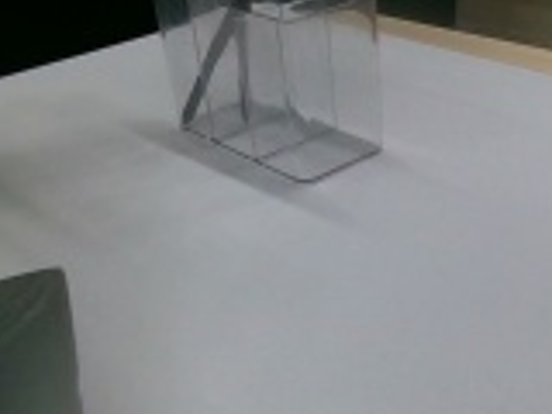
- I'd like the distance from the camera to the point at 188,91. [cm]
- 44.5 centimetres
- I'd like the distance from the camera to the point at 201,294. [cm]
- 31.2 centimetres
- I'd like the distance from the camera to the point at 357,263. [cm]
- 31.7 centimetres
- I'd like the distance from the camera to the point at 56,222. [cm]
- 38.6 centimetres
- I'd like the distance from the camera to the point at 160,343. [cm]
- 28.8 centimetres
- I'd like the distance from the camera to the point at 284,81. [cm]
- 36.5 centimetres
